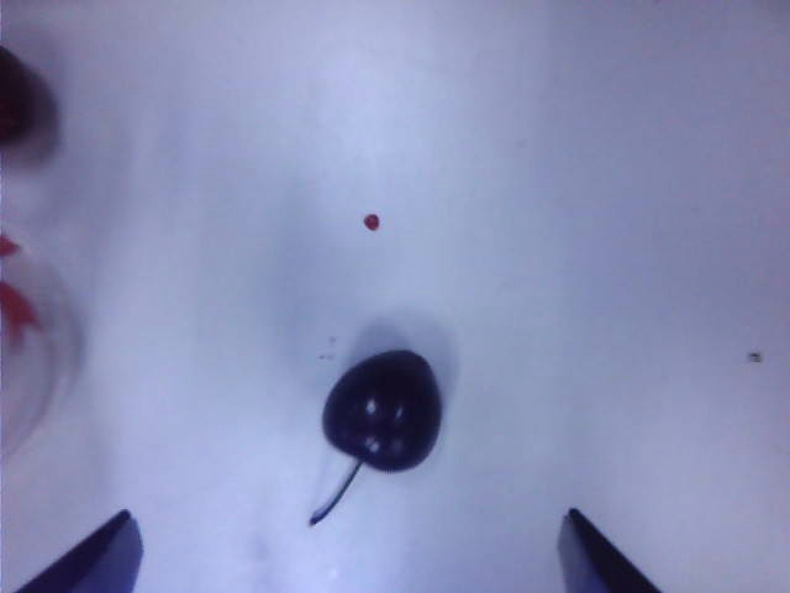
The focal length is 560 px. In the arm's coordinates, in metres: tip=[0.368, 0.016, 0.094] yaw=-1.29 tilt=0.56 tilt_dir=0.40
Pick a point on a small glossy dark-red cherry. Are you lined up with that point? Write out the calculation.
Small glossy dark-red cherry: at (384, 410)
Going straight down, the gripper lands at: (380, 448)
Offset right in the picture ≈ 0.001 m
Offset up in the picture ≈ 0.009 m
Picture right, in the arm's axes = (cos(yaw), sin(yaw)) = (cos(-1.29), sin(-1.29)) = (0.277, -0.961)
Picture up, in the arm's axes = (-sin(yaw), cos(yaw)) = (0.961, 0.277)
Move = offset right × picture right + offset up × picture up = 0.001 × (0.277, -0.961) + 0.009 × (0.961, 0.277) = (0.009, 0.002) m
New position = tip + move = (0.368, 0.016) + (0.009, 0.002) = (0.377, 0.018) m
Length of the move = √(0.009² + 0.002²) = 0.009 m
Lined up (within 0.02 m)? 0.009 < 0.02, so yes
